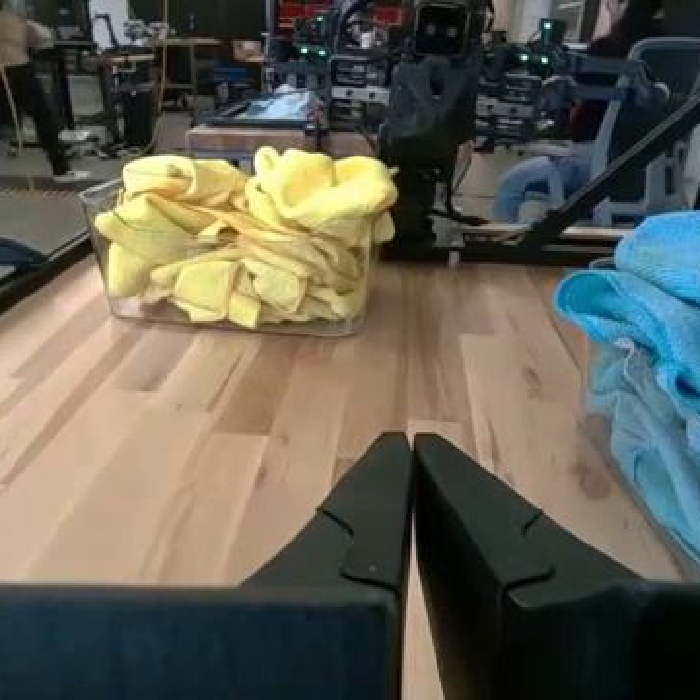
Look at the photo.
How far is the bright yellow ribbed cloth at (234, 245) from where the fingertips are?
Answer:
approx 0.438 m
